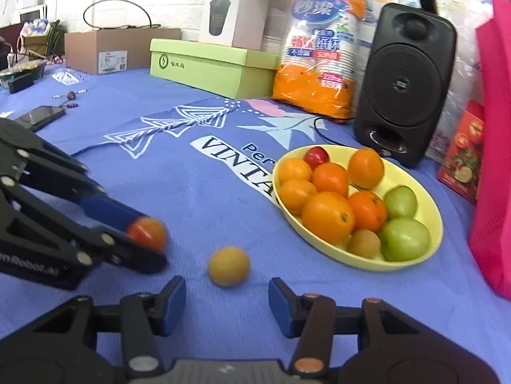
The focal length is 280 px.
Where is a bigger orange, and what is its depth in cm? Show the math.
Pixel: (328, 216)
Edge pixels: (317, 236), (342, 196)
Apparent span = √((342 - 317)² + (236 - 196)²) = 47 px
True span ≈ 3.5 cm
Distance = focal length × true span / apparent span = 280 × 3.5 / 47 = 20.9 cm
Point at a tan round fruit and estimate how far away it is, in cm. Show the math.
Pixel: (229, 264)
Edge pixels: (207, 267), (250, 267)
Apparent span = 250 - 207 = 43 px
True span ≈ 2.5 cm
Distance = focal length × true span / apparent span = 280 × 2.5 / 43 = 16.3 cm
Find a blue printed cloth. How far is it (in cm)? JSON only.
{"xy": [192, 158], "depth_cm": 29.0}
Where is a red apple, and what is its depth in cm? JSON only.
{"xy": [316, 156], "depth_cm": 27.4}
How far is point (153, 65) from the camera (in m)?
0.575
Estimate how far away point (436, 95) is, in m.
0.263
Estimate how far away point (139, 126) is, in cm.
34.1
